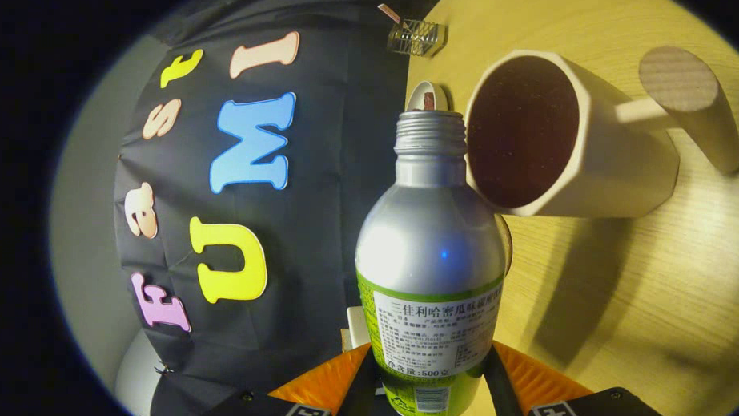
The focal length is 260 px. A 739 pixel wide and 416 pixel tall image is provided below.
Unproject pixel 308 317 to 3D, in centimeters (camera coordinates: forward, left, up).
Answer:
(78.6, 22.0, -39.6)

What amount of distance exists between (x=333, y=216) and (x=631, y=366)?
774 mm

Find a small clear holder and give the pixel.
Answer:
[415, 36]

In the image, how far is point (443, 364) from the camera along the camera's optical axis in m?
0.091

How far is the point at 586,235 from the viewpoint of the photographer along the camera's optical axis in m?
0.159

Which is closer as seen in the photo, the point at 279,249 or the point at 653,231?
the point at 653,231

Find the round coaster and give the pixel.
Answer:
(508,245)

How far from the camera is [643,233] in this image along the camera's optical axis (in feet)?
0.340

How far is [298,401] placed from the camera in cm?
7.8

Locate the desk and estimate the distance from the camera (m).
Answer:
[633, 297], 0.102 m

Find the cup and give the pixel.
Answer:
[553, 141]

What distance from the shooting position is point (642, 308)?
0.301 ft

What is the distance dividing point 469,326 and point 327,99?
852 mm

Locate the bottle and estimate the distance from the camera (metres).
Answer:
(431, 265), 0.083 metres

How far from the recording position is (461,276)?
0.082 meters

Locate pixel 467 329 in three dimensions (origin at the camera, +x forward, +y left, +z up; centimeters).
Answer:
(8.8, -3.7, -5.5)

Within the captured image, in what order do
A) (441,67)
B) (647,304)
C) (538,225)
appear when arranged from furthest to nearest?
(441,67)
(538,225)
(647,304)

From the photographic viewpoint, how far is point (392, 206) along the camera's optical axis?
98mm

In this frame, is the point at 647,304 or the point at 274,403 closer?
the point at 274,403

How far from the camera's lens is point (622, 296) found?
11.3cm

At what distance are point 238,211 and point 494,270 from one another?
837mm

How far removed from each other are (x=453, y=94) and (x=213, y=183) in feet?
2.523
